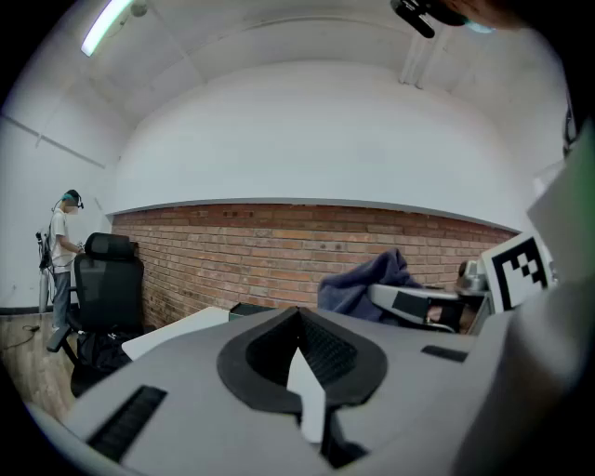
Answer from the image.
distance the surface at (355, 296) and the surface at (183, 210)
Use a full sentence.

The actual distance between the surface at (355, 296) and the surface at (183, 210) is close to 130 centimetres.

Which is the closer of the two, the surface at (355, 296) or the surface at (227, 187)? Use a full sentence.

In the comparison between the surface at (355, 296) and the surface at (227, 187), the closer to the camera is the surface at (355, 296).

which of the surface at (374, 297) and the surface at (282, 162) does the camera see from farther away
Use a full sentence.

Out of the surface at (374, 297) and the surface at (282, 162), the one further from the camera is the surface at (282, 162).

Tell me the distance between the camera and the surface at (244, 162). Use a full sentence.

The estimated depth of the surface at (244, 162) from the camera is 75 centimetres.

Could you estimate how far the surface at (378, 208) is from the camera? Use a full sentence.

Measured from the camera, the surface at (378, 208) is 77 centimetres away.

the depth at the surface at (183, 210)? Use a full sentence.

The estimated depth of the surface at (183, 210) from the camera is 95 centimetres.

